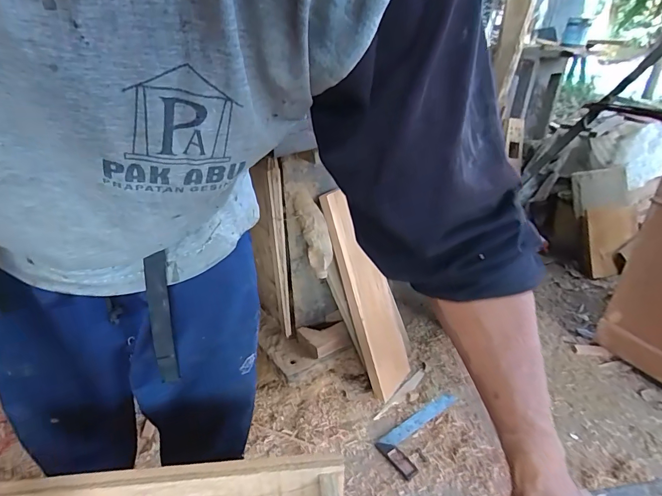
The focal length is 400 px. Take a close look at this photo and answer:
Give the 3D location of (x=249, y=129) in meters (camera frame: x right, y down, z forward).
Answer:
(-0.053, -0.076, 0.252)

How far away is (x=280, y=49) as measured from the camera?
0.733ft

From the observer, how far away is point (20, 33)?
168 mm

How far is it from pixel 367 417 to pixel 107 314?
2.998ft

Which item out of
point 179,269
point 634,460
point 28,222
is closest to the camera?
point 28,222

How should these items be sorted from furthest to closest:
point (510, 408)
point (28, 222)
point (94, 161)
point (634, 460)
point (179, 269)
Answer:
point (634, 460) > point (179, 269) > point (510, 408) > point (28, 222) > point (94, 161)

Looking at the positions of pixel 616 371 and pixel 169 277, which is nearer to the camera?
pixel 169 277

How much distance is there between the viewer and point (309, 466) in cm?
43.0

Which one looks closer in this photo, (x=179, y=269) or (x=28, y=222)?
(x=28, y=222)

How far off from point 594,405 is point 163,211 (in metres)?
1.405

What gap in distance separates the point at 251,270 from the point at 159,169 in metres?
0.303

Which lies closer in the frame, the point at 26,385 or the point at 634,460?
the point at 26,385

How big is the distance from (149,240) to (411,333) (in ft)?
4.344

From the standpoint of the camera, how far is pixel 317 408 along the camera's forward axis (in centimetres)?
117.0

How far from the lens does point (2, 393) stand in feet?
1.671

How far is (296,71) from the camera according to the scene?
228mm

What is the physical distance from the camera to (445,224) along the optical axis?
0.302 metres

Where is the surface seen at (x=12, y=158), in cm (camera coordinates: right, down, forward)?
(-19.9, -5.6, 22.8)

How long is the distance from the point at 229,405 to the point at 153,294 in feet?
0.742

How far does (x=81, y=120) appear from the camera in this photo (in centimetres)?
20.7

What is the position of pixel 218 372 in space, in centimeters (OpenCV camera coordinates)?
(-15.6, 17.3, 53.2)

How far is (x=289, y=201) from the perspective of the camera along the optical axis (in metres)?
1.087

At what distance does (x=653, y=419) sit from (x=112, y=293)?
1.429 metres
